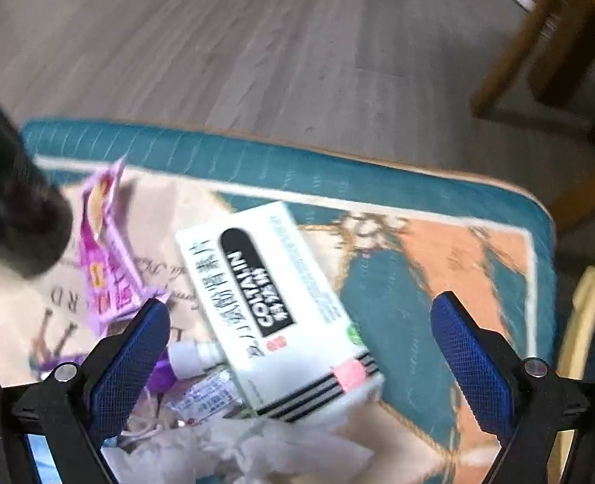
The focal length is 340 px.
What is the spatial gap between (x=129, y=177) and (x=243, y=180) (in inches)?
3.53

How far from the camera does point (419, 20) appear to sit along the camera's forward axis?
70.3 centimetres

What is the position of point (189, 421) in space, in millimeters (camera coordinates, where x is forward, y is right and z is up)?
(169, -62, -105)

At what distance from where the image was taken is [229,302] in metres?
0.173

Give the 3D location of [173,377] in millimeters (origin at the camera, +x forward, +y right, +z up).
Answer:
(172, -70, -78)

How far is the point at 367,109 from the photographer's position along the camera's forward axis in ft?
1.858

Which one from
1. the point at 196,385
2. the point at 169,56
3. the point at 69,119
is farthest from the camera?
the point at 169,56

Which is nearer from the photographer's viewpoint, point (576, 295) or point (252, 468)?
point (252, 468)

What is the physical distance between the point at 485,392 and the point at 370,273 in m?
0.141

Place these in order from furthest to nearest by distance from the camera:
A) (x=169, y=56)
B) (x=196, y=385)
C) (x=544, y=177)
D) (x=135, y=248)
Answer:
1. (x=169, y=56)
2. (x=544, y=177)
3. (x=135, y=248)
4. (x=196, y=385)

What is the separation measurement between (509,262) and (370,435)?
150 millimetres

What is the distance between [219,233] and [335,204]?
82mm

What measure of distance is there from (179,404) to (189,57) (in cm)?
68.1

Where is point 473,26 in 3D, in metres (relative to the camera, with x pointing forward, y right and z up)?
(0.713, 0.503, 0.596)

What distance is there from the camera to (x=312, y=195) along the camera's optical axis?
22.9cm

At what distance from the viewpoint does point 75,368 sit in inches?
2.74

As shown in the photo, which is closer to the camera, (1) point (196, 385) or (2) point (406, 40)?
(1) point (196, 385)

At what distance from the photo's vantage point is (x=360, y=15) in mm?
696

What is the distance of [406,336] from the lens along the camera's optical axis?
196mm

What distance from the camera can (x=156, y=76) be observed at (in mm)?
597

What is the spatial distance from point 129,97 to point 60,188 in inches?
17.69

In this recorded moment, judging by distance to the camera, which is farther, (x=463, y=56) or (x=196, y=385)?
(x=463, y=56)

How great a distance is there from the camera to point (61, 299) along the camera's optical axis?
0.651ft
